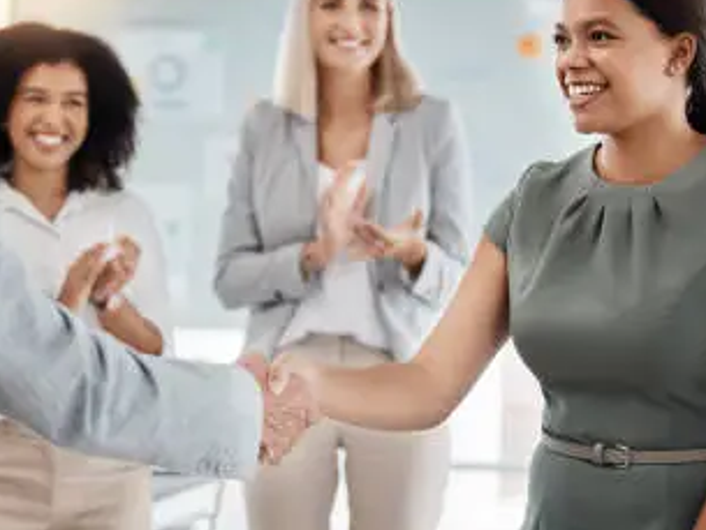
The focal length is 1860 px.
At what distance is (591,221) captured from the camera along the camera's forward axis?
2179 mm

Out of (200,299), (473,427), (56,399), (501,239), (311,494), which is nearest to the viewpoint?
(56,399)

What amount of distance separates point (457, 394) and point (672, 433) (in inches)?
15.5

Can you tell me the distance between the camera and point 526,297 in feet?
7.23

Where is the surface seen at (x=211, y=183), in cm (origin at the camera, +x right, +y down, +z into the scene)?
(-51, -29, 667)

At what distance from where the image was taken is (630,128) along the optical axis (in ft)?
7.24

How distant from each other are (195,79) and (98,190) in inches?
124

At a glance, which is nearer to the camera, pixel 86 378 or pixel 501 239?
pixel 86 378

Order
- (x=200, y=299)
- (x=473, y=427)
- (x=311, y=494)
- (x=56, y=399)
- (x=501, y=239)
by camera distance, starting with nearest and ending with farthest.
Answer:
1. (x=56, y=399)
2. (x=501, y=239)
3. (x=311, y=494)
4. (x=200, y=299)
5. (x=473, y=427)

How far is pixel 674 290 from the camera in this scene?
2075 mm

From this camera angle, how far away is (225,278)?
368cm

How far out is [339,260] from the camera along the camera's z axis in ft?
11.8

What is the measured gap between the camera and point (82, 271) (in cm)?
327

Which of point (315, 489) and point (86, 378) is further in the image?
point (315, 489)

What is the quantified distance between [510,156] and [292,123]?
10.2ft

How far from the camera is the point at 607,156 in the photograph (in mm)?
2253

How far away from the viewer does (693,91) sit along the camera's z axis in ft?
7.34

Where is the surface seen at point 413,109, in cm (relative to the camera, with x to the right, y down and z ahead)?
(12, -31, 375)

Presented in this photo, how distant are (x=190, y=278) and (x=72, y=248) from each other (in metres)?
3.24

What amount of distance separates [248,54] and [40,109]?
10.6 ft

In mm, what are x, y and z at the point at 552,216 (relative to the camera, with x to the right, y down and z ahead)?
(239, -58, 2247)

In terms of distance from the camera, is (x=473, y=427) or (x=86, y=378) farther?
(x=473, y=427)

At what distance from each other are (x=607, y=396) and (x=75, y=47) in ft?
5.79
